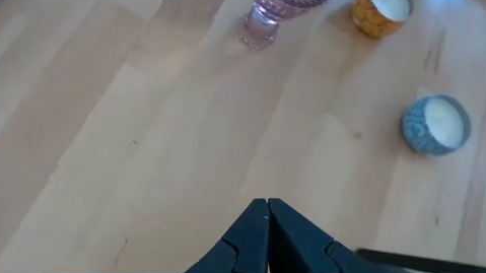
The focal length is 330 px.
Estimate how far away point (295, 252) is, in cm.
6.9
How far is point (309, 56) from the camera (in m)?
0.340
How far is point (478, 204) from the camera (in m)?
0.361
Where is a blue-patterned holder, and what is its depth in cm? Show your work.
Position in the image: (424, 143)
Edge pixels: (403, 136), (468, 114)
Size in pixels = √((468 − 403)² + (136 − 114)²) = 69 px
True size ≈ 7.0 cm
Distance = focal length × true size / size in pixels = 330 × 7.0 / 69 = 33.5 cm
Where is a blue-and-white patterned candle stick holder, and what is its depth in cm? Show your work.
Position in the image: (435, 118)
Edge pixels: (403, 136), (468, 114)
Size in pixels = √((468 − 403)² + (136 − 114)²) = 69 px
True size ≈ 7.0 cm
Distance = focal length × true size / size in pixels = 330 × 7.0 / 69 = 33.5 cm
